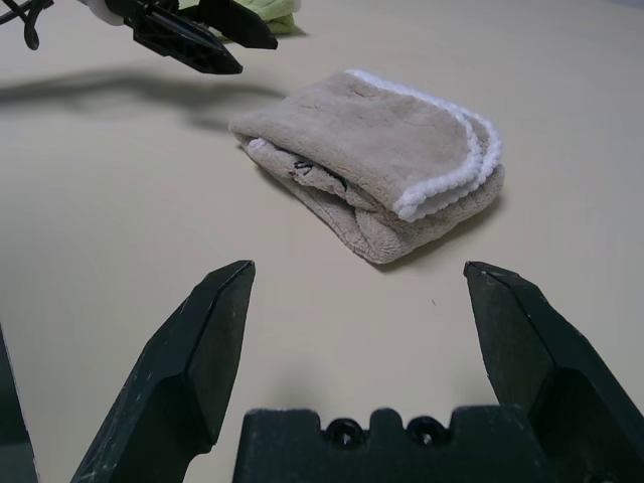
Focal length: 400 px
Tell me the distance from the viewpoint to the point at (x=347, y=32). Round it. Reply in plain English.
About 56 cm from the camera.
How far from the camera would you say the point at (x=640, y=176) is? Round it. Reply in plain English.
Depth: 29 cm.
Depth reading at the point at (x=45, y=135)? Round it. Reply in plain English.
30 cm, roughly.
